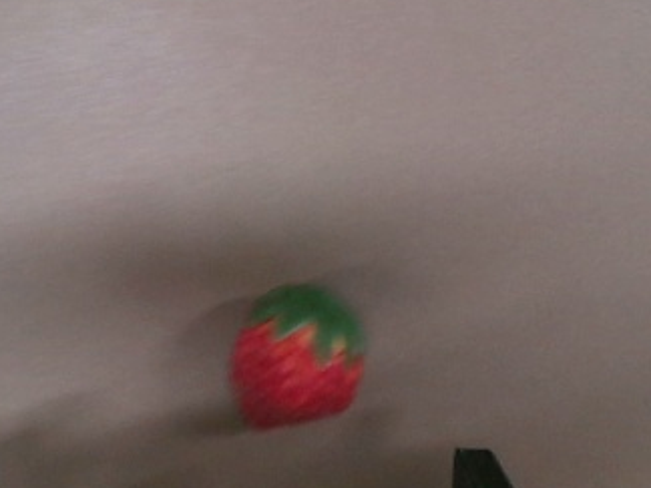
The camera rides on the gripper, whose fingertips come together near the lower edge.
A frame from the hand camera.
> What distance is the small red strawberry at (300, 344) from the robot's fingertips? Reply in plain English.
The small red strawberry at (300, 344) lies roughly 0.030 m from the fingertips.
